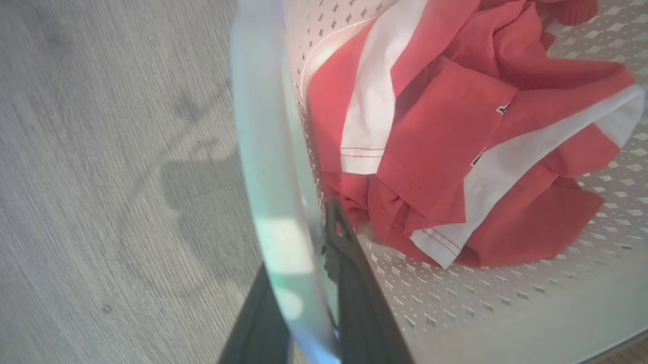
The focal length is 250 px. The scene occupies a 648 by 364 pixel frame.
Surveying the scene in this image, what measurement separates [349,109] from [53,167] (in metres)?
0.259

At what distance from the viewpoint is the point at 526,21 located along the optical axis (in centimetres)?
13.9

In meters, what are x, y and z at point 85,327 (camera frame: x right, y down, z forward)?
(-0.236, 0.153, 0.232)

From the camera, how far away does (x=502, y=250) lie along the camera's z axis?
0.530 feet

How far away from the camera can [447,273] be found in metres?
0.167

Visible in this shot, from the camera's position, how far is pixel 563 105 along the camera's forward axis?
4.82 inches

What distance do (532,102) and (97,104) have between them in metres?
0.313

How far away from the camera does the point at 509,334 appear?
12.0 cm

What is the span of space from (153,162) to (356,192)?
181mm

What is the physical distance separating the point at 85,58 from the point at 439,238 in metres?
0.310

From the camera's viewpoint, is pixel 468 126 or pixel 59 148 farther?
pixel 59 148

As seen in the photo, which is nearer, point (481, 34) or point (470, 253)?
point (481, 34)

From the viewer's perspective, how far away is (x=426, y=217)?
0.515 ft

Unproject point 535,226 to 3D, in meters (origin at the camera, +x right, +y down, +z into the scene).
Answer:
(0.144, 0.035, 0.163)

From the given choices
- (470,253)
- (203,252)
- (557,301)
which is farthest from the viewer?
(203,252)

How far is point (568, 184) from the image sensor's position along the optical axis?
6.68 inches

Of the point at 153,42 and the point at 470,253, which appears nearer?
the point at 470,253

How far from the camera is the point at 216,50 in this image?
0.689 ft

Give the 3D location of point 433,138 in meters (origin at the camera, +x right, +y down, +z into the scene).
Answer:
(0.066, -0.021, 0.146)

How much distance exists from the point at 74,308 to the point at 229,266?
6.20 inches

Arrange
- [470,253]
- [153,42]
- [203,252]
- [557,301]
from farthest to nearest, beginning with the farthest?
[203,252] → [153,42] → [470,253] → [557,301]

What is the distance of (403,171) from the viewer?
156 mm

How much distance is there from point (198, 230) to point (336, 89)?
182 mm
